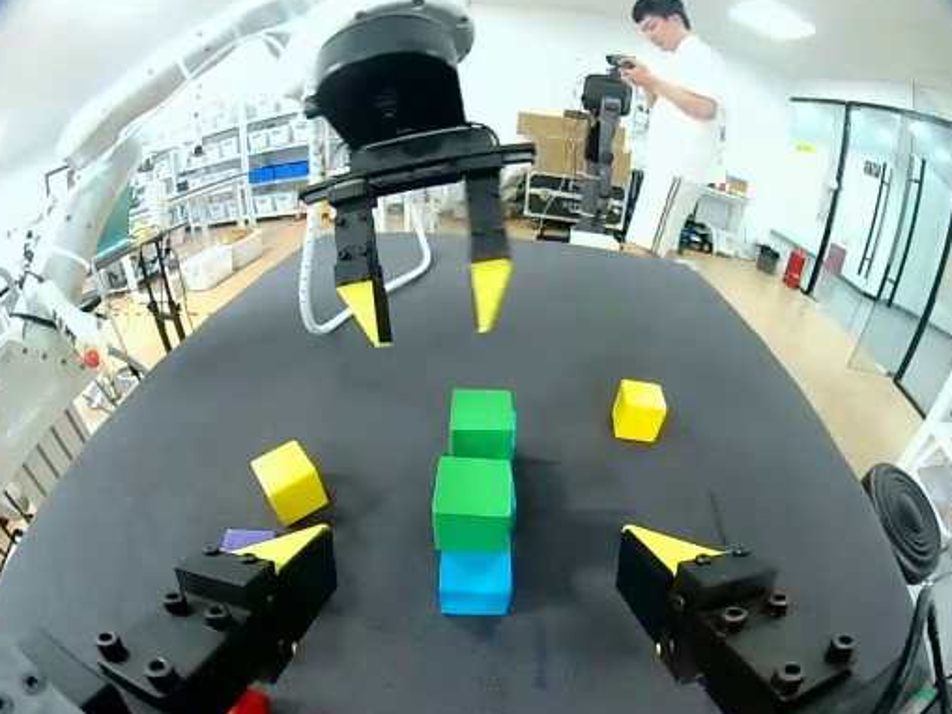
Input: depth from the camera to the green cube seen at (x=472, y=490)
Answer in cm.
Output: 15.2
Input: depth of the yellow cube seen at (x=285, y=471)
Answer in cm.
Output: 18.5
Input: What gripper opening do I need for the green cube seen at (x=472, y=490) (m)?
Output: 0.030
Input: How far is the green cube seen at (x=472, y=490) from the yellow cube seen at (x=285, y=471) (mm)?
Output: 105
